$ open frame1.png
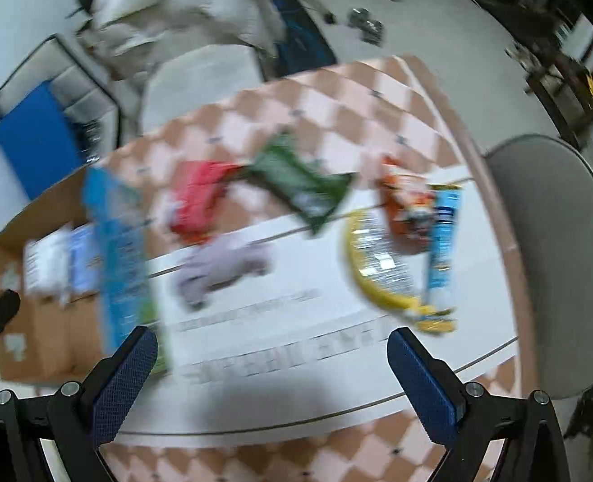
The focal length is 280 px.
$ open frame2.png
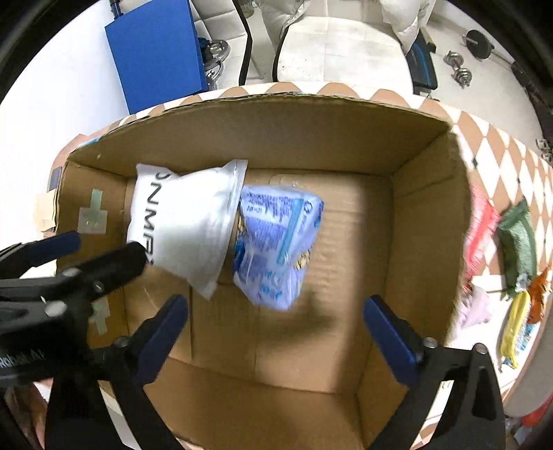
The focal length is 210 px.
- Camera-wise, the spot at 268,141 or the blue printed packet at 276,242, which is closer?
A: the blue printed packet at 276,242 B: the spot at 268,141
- B
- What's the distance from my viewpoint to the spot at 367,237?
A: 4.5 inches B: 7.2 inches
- B
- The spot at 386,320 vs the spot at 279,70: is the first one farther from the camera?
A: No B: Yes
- A
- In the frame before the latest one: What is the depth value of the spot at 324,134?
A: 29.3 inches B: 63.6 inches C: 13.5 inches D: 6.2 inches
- C
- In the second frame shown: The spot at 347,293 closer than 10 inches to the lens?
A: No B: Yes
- B
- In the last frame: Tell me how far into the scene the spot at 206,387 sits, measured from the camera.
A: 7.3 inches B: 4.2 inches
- A
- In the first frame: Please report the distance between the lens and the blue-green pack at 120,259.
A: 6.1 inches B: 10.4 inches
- B
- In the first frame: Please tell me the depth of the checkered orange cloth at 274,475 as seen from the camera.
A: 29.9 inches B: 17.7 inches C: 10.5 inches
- C
